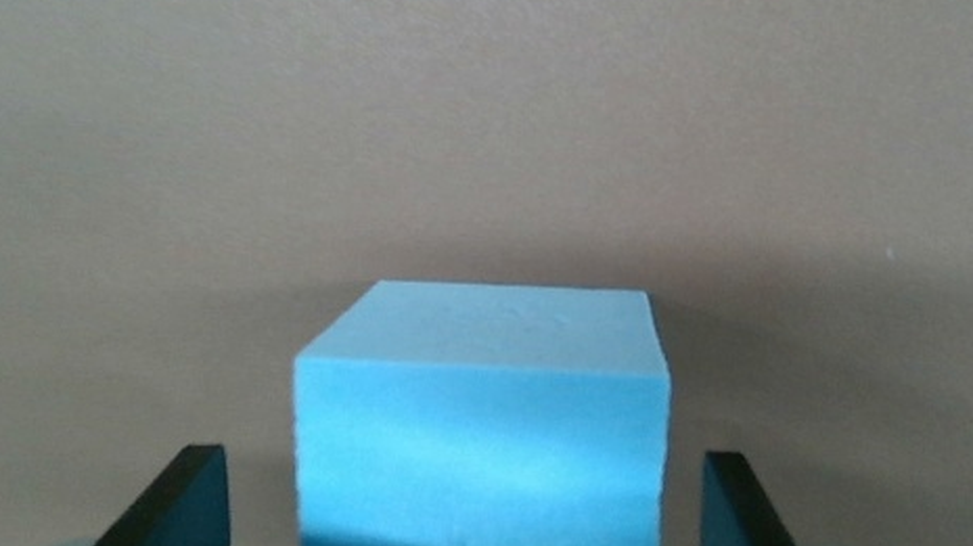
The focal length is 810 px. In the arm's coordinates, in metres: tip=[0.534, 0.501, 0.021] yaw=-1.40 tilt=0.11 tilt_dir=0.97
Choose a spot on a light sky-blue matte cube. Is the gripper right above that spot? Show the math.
Light sky-blue matte cube: pixel (480, 473)
Spot straight below the gripper: (472, 467)
Error right in the image: about 0.006 m
Error up in the image: about 0.013 m
Image right, in the arm's axes = (cos(yaw), sin(yaw)) = (cos(-1.40), sin(-1.40)) = (0.170, -0.985)
Image up, in the arm's axes = (-sin(yaw), cos(yaw)) = (0.985, 0.170)
Move = error right * image right + error up * image up = 0.006 * (0.170, -0.985) + 0.013 * (0.985, 0.170) = (0.014, -0.004) m
Target = tip + move = (0.534, 0.501) + (0.014, -0.004) = (0.548, 0.497) m
Distance to move = sqrt(0.014^2 + (-0.004)^2) = 0.015 m
Lined up (within 0.02 m)? 0.015 < 0.02, so yes
